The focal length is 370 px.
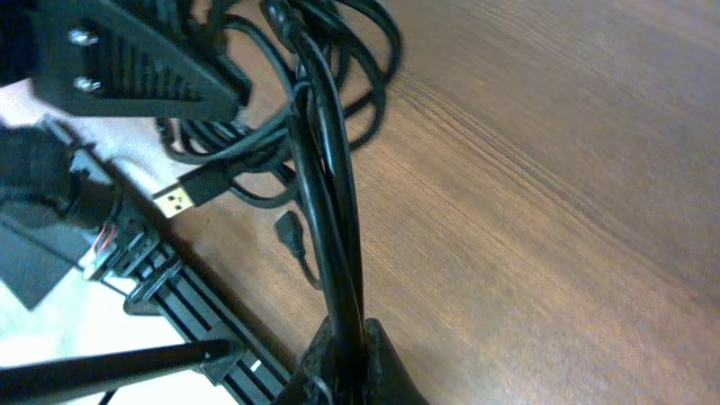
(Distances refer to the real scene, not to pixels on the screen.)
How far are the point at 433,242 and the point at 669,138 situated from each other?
291 mm

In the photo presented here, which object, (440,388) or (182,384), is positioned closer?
(440,388)

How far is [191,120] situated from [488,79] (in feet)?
1.320

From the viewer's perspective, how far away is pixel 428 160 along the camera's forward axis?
44.4cm

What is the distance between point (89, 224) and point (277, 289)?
0.234 m

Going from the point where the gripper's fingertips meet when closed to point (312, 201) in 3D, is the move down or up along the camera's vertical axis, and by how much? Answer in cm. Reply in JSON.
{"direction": "up", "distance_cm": 3.5}

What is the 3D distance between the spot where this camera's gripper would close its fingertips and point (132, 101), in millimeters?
143

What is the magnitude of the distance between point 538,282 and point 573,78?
258 millimetres

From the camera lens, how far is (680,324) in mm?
355

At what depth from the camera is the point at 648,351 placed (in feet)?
1.154

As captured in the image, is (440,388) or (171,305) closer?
(440,388)

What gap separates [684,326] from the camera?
1.159 ft

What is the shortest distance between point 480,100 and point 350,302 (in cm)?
43.8

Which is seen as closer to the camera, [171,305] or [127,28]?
[127,28]

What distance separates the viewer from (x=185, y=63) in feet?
0.490

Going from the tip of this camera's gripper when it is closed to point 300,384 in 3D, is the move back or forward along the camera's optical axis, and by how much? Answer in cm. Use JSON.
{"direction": "back", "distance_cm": 3.4}

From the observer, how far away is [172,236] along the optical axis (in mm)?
467

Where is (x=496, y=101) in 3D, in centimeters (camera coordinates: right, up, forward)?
(17.4, 12.5, 45.3)

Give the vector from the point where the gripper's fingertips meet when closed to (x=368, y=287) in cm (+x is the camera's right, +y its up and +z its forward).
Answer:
(1.3, -6.1, 31.5)

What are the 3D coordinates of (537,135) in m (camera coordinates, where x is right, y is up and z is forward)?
(0.215, 0.079, 0.433)

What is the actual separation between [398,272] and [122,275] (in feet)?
1.076

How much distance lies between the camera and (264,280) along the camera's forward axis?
1.415 ft

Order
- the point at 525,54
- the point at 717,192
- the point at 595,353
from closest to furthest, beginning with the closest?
the point at 595,353, the point at 717,192, the point at 525,54

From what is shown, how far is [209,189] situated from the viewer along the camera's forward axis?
16.7cm

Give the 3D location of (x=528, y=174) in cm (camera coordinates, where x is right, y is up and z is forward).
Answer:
(19.8, 3.1, 42.0)

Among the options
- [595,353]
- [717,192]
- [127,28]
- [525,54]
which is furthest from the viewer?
[525,54]

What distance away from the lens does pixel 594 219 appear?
0.395 m
